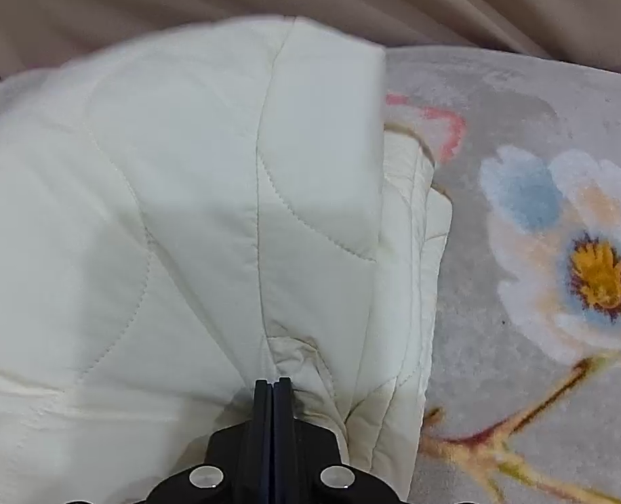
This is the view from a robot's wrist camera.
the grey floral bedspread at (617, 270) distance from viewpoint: 20 cm
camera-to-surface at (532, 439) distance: 15 cm
